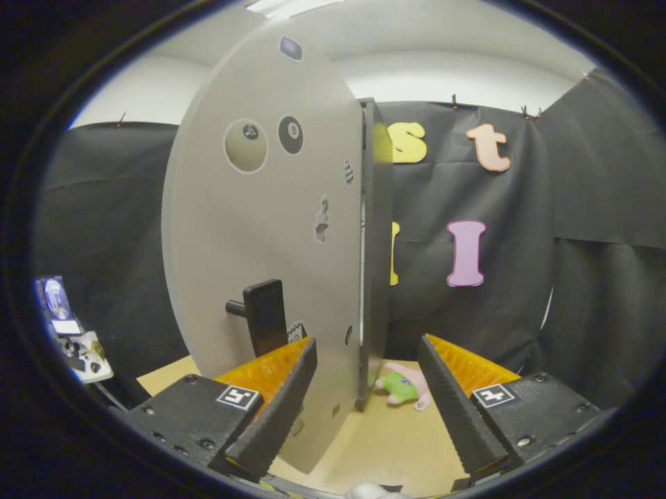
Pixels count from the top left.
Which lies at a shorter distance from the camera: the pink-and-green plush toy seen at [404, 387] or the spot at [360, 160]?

the spot at [360, 160]

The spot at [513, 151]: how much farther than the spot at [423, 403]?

approximately 5.7 inches

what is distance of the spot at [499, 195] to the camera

approximately 30.7 inches

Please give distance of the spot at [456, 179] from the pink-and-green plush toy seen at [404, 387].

approximately 38.8 inches

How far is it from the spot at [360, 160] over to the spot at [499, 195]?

approximately 29.9 inches

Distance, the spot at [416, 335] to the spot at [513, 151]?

approximately 44.8 inches

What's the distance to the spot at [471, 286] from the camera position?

approximately 34.1 inches

